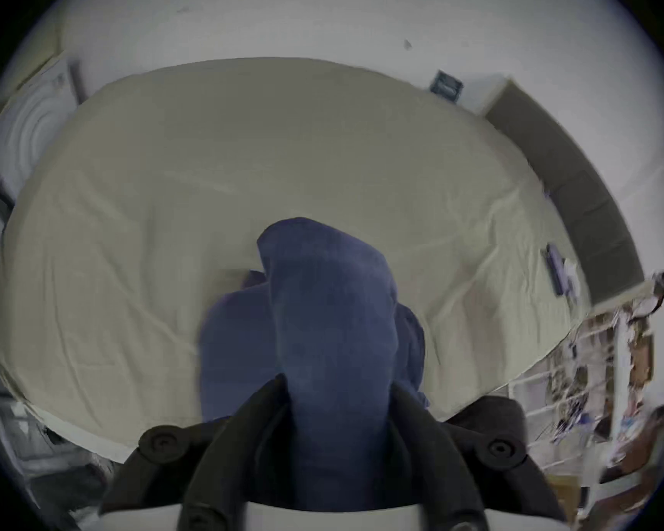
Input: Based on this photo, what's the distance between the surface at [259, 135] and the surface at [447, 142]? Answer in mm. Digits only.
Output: 478
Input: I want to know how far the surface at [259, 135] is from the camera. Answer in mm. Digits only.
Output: 306
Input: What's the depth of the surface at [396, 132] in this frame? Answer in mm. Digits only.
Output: 416
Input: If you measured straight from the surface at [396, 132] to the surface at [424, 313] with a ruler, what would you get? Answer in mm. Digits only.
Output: 396
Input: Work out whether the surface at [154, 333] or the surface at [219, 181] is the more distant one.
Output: surface at [219, 181]
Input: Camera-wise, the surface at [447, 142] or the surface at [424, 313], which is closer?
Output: surface at [424, 313]
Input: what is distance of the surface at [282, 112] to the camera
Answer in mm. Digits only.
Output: 351
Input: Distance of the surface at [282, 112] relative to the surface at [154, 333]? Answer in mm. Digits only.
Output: 419
